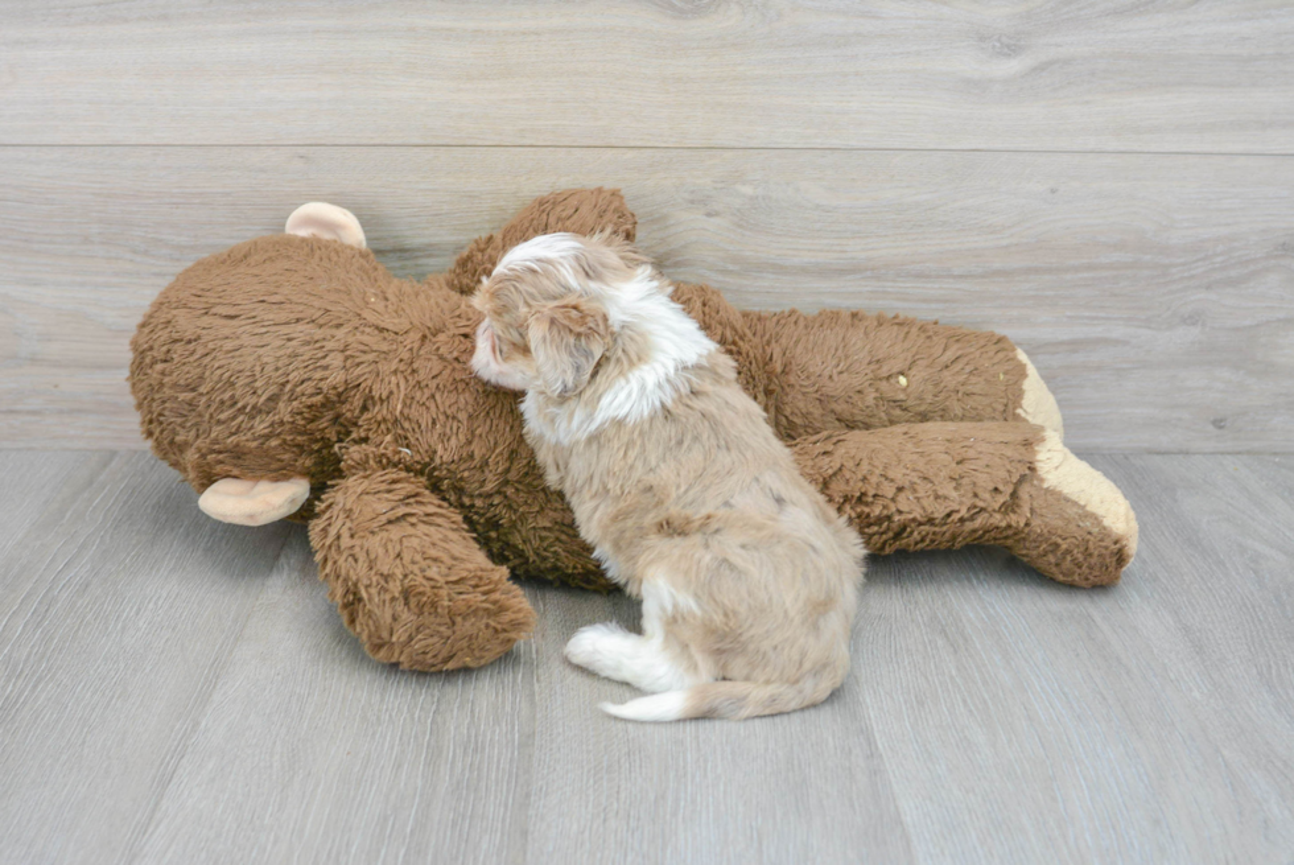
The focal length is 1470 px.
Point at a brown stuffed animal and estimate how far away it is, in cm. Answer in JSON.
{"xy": [472, 482], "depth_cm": 81.3}
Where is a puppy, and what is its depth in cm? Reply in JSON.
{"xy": [671, 487], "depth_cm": 76.4}
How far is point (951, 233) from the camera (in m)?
0.931
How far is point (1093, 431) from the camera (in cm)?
101.1
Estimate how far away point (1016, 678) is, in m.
0.792
